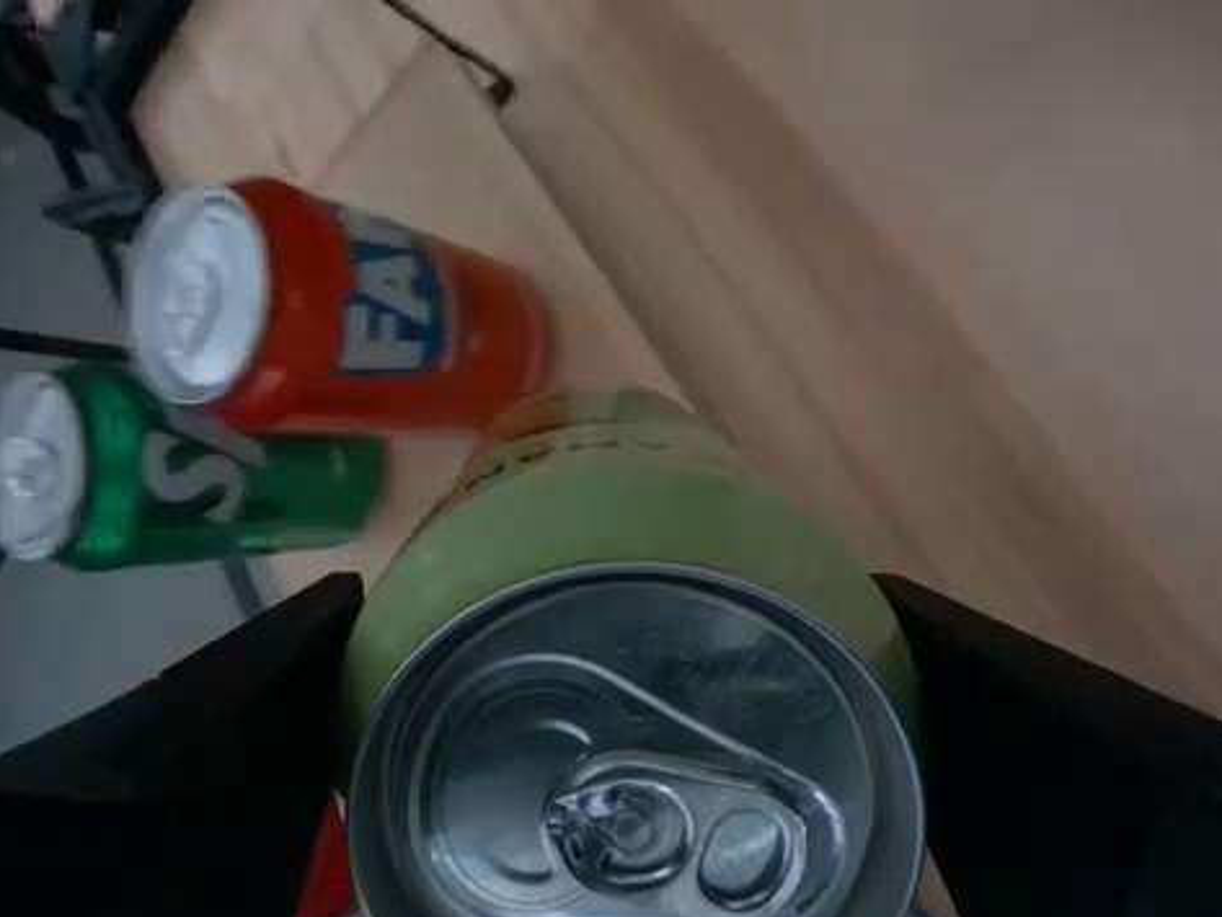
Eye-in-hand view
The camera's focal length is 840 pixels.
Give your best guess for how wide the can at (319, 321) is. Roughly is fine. 6 cm
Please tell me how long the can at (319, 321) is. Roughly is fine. 13 cm
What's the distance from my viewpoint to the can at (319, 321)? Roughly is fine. 20 cm
